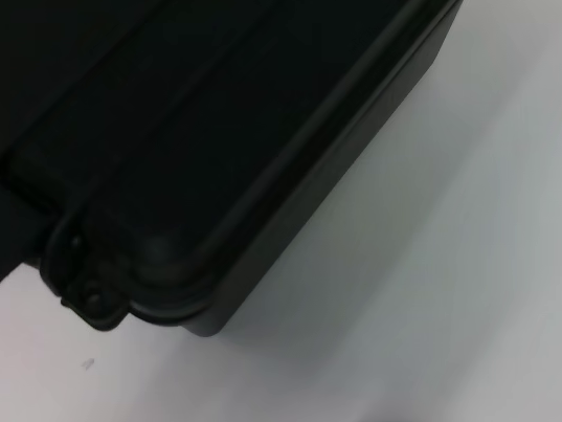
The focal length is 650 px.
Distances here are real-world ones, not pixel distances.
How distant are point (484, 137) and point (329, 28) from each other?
0.158 meters

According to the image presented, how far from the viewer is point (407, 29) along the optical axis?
20.0 centimetres

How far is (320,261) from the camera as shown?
30.7 cm

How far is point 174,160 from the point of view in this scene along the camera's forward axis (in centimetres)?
17.9

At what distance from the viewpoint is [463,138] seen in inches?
12.70

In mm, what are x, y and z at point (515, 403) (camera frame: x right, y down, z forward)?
(106, 87, 302)

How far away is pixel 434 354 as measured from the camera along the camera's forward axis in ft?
0.994

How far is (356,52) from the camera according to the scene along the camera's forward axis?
191 mm

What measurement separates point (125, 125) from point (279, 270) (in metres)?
0.141

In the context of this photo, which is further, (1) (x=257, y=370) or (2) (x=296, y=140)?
(1) (x=257, y=370)

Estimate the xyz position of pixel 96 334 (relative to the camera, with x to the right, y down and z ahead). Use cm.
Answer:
(-8.4, 5.6, 29.5)

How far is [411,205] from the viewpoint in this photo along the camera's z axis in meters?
0.315

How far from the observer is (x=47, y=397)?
0.947 ft

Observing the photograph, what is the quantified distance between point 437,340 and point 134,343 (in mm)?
139

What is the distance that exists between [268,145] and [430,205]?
15.4 cm

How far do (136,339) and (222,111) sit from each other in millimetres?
150

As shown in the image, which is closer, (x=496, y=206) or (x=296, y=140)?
(x=296, y=140)

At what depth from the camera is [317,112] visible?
187mm

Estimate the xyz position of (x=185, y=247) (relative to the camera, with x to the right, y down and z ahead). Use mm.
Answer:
(-26, 10, 176)

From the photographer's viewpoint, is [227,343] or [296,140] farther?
[227,343]
